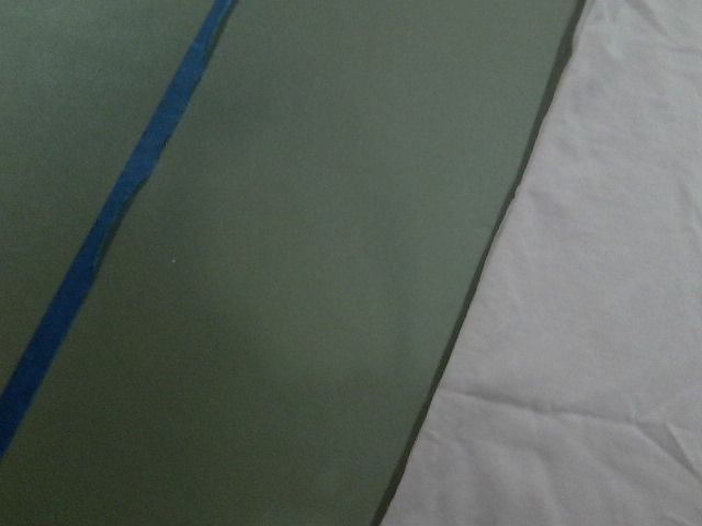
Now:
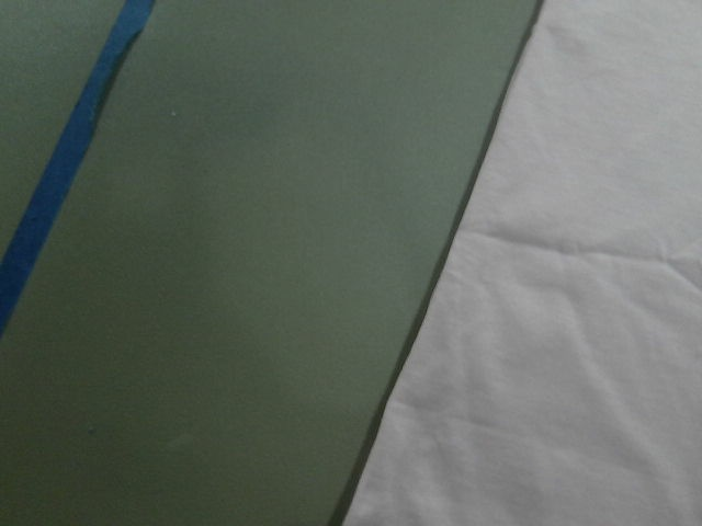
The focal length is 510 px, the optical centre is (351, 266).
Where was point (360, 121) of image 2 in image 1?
[350, 274]
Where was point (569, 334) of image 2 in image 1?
[540, 496]
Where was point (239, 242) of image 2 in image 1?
[229, 392]
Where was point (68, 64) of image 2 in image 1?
[76, 206]
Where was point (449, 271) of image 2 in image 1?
[427, 430]
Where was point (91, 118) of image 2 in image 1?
[94, 262]
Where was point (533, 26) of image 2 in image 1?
[517, 187]
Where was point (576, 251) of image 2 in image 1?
[549, 411]
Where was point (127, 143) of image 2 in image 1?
[128, 288]
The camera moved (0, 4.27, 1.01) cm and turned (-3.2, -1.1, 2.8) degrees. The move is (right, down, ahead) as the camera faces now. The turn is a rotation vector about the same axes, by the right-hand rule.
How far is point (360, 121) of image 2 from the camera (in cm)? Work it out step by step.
Match in image 1: (350, 274)
Lens distortion: small
Corrected for the turn = (350, 274) rotated by (3.2, 1.1, -2.8) degrees = (359, 245)
Parallax in y = 245 − 121 = 124 px
Pixels from centre = 245 − 266 = -21 px
Depth = (focal length × move down − pixels from centre × move ahead) ÷ parallax = (510 × 4.27 − (-21) × 1.01) ÷ 124 = (2177.7 − (-21.21)) ÷ 124 = 2198.91 ÷ 124 = 17.7 cm
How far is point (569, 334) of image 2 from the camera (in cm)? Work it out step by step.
Match in image 1: (540, 496)
Lens distortion: small
Corrected for the turn = (540, 496) rotated by (3.2, 1.1, -2.8) degrees = (557, 455)
Parallax in y = 455 − 334 = 121 px
Pixels from centre = 455 − 266 = 189 px
Depth = (focal length × move down − pixels from centre × move ahead) ÷ parallax = (510 × 4.27 − 189 × 1.01) ÷ 121 = (2177.7 − 190.89) ÷ 121 = 1986.81 ÷ 121 = 16.4 cm
